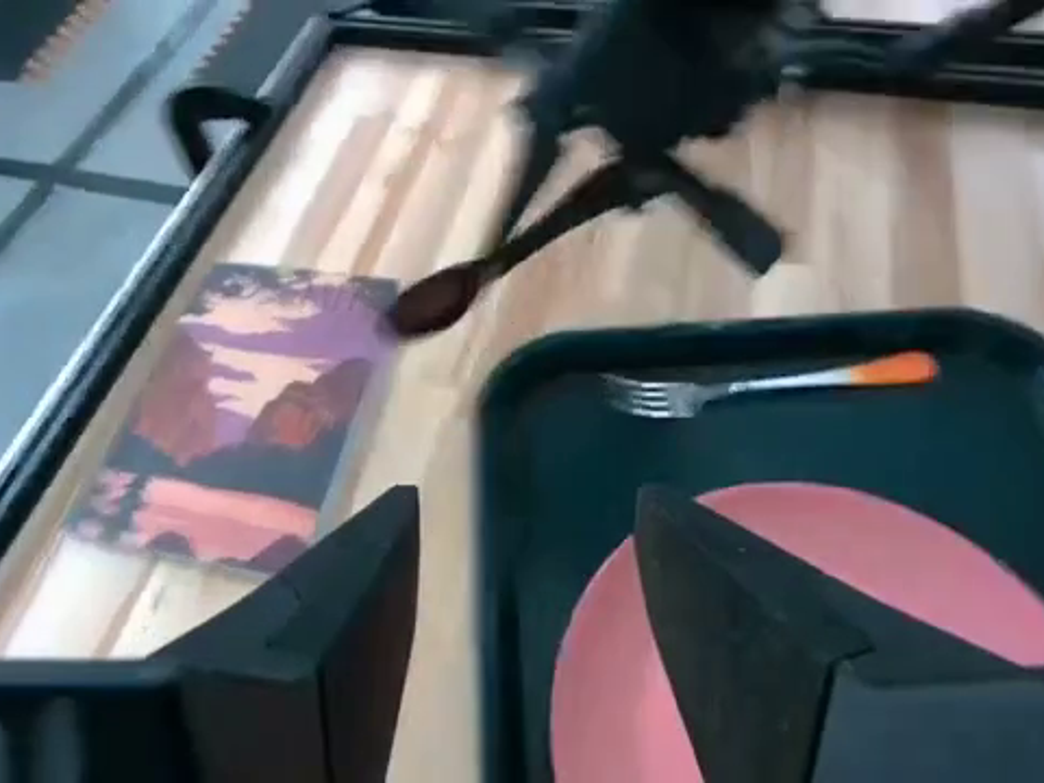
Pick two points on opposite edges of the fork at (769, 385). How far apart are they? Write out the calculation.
Physical span ≈ 20.3 cm
Edge pixels: (609, 398), (937, 373)
Apparent span = sqrt((937 - 609)^2 + (398 - 373)^2) = 329 px
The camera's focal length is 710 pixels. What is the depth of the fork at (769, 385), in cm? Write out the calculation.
Depth = focal length * physical span / apparent span = 710 * 20.3 / 329 = 43.8 cm
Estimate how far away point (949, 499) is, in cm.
39.0
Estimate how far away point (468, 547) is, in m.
0.400
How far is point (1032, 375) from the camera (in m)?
0.419
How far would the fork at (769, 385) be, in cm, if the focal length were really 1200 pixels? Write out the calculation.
Depth = focal length * physical span / apparent span = 1200 * 20.3 / 329 = 74.0 cm
